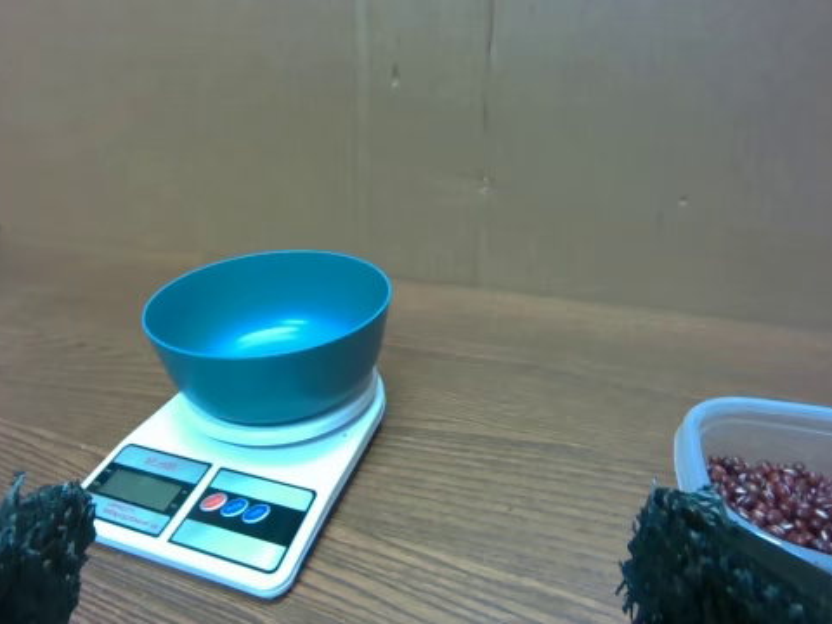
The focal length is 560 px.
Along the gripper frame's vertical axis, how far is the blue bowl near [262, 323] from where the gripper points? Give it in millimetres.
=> down by 132 mm
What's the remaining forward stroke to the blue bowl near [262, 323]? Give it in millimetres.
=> 345 mm
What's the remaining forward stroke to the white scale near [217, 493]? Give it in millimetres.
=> 185 mm
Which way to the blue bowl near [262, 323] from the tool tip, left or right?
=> left
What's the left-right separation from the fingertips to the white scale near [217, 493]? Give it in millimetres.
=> left by 91 mm
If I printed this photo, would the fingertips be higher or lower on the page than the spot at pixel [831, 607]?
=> higher
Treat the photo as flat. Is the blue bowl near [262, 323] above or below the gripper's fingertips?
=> above
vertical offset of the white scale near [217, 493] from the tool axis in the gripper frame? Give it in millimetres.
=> down by 166 mm
